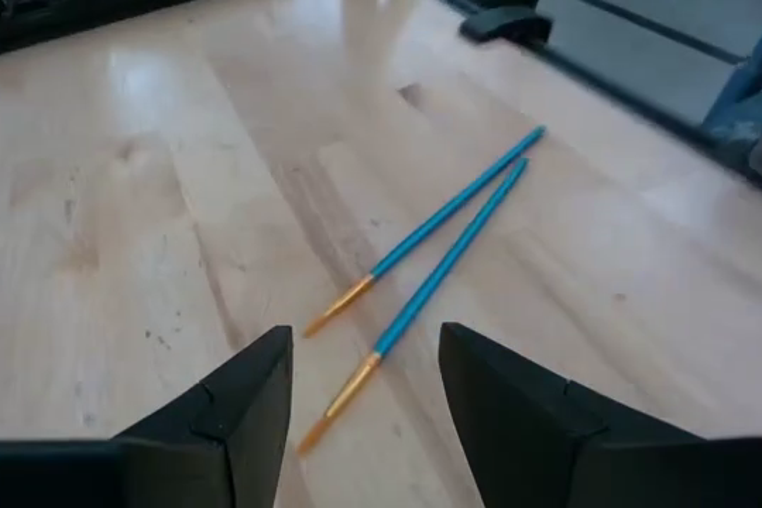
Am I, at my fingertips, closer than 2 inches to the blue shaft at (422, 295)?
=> no
